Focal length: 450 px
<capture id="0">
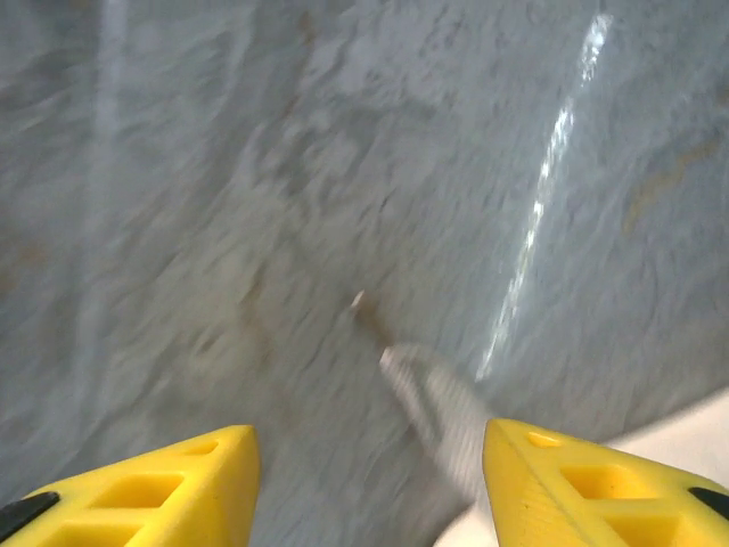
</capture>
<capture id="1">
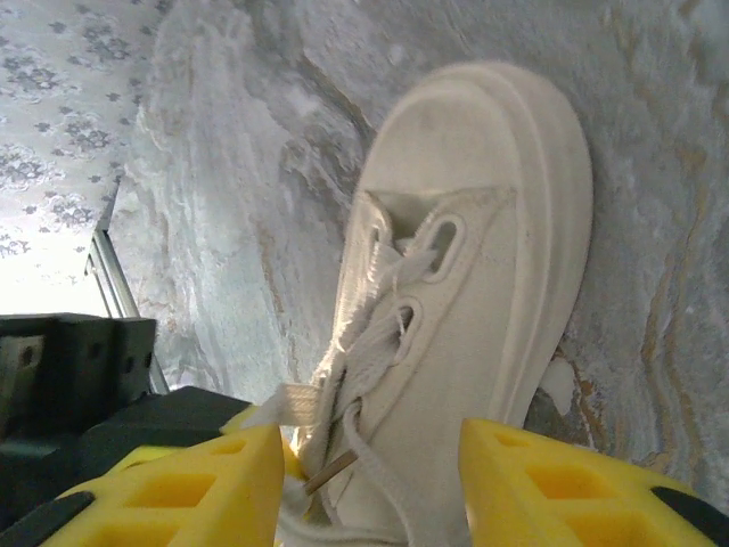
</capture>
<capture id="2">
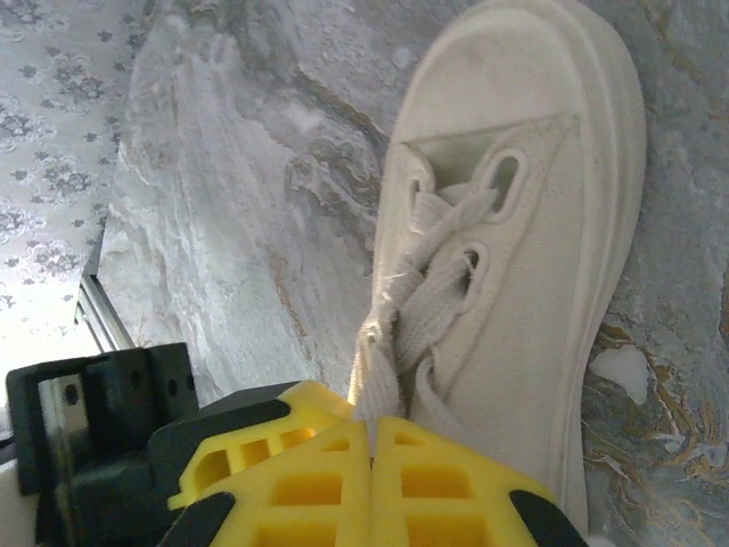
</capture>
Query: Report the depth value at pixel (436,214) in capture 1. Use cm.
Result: 14.9 centimetres
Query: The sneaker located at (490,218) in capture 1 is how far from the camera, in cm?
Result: 14.1 centimetres
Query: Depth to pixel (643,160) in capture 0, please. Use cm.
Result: 11.5 centimetres
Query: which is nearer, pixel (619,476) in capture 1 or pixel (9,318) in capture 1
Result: pixel (619,476) in capture 1
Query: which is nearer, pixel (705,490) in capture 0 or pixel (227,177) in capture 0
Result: pixel (705,490) in capture 0
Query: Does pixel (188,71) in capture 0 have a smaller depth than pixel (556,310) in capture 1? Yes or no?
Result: yes
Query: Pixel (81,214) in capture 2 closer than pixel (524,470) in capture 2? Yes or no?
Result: no
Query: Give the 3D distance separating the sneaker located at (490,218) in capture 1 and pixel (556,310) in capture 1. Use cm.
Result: 4.6 centimetres
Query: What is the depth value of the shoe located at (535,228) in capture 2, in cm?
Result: 13.6 centimetres
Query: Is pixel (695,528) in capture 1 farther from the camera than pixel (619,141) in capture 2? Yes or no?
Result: no
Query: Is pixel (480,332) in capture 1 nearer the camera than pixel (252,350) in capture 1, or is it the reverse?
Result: pixel (480,332) in capture 1
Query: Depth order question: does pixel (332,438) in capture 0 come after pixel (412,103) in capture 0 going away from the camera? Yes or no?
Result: yes
